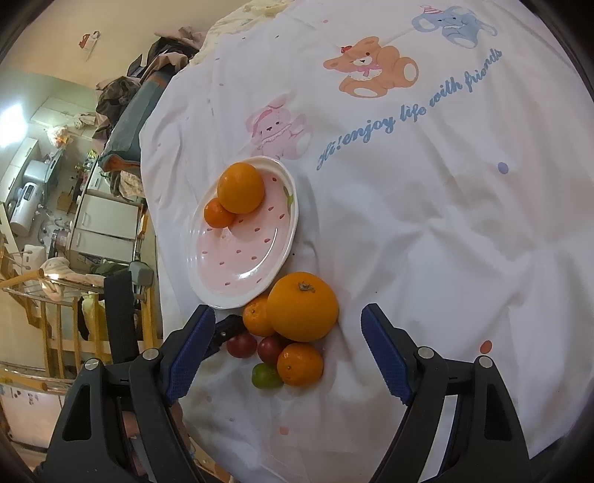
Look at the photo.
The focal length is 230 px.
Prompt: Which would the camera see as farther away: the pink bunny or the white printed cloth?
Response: pink bunny

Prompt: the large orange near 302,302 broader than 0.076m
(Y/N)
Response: N.

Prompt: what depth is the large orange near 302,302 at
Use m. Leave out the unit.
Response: 0.17

